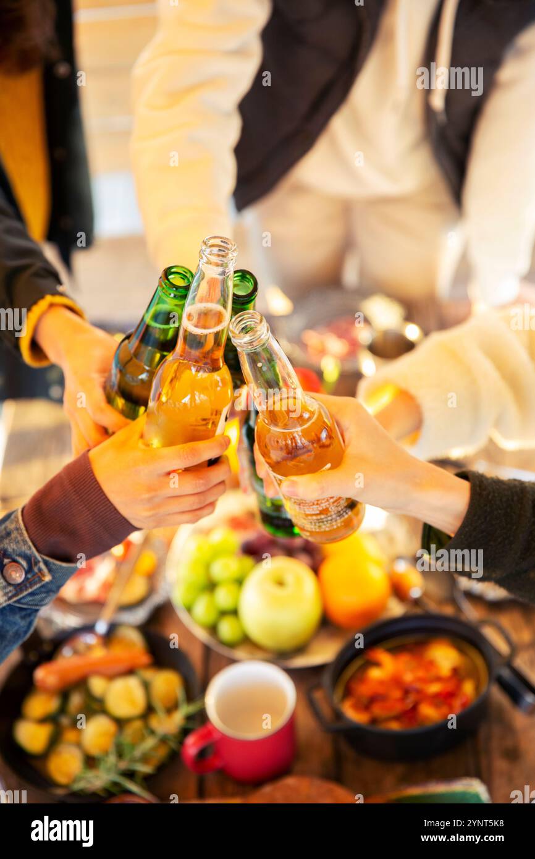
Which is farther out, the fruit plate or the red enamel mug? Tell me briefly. the fruit plate
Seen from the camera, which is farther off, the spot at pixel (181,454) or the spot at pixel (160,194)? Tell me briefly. Probably the spot at pixel (160,194).
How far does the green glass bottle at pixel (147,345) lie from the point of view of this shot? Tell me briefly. 100.4 centimeters or so.
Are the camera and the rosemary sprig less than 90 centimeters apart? no
